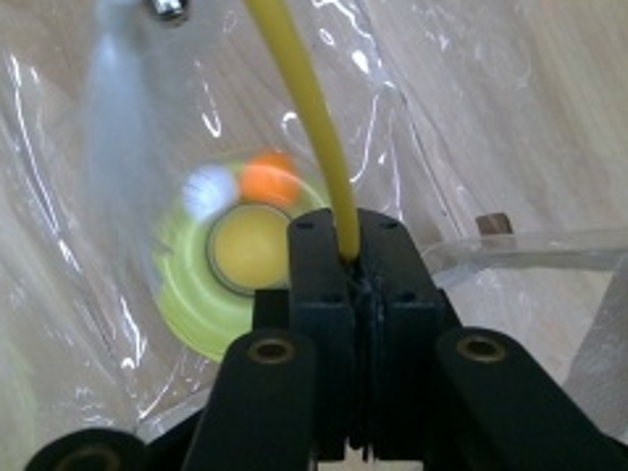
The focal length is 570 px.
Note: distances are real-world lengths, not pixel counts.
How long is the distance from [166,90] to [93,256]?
0.09 meters

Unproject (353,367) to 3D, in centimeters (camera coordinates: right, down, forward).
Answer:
(0.6, 1.9, 8.2)

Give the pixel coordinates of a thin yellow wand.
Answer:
[285,46]

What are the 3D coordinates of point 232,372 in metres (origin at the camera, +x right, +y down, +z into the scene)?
(-0.010, 0.016, 0.068)

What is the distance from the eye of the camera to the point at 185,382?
28.7cm

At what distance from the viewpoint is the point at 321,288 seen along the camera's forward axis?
85mm

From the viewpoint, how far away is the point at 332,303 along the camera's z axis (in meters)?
0.08

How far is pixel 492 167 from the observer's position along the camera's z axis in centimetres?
31.5

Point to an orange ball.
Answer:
(269, 180)

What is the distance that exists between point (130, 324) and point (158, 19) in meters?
0.16

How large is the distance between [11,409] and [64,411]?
0.98 inches

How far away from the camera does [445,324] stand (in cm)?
8.3

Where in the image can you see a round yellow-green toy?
(201,282)

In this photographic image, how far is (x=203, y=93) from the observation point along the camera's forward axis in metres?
0.29

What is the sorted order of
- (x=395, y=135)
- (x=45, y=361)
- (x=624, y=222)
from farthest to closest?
(x=624, y=222), (x=395, y=135), (x=45, y=361)

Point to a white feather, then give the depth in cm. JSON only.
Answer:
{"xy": [114, 111], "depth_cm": 28.4}

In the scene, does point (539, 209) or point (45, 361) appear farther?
point (539, 209)

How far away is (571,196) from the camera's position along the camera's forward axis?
322mm

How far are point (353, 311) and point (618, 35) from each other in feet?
1.07

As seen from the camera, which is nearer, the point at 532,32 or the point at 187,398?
the point at 187,398

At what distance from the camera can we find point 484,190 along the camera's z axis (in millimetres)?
314
